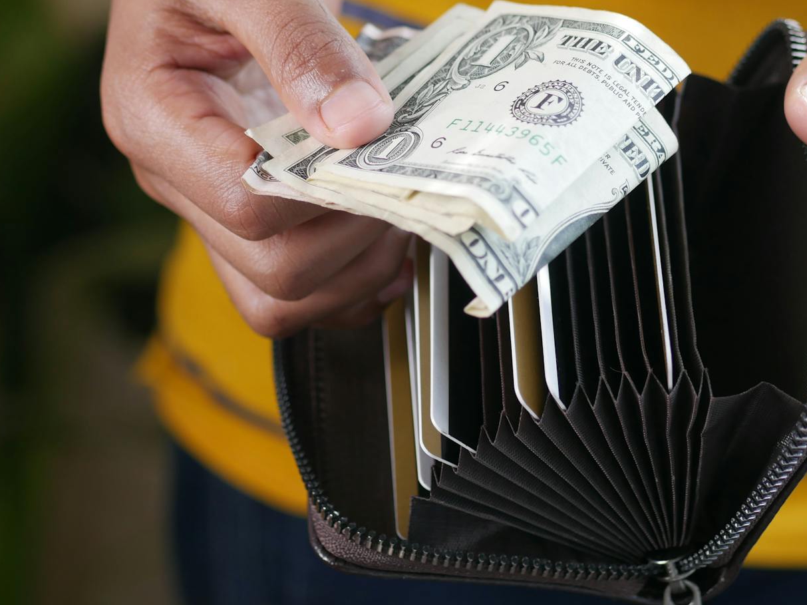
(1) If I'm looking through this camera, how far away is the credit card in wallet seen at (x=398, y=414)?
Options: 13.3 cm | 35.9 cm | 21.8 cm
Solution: 35.9 cm
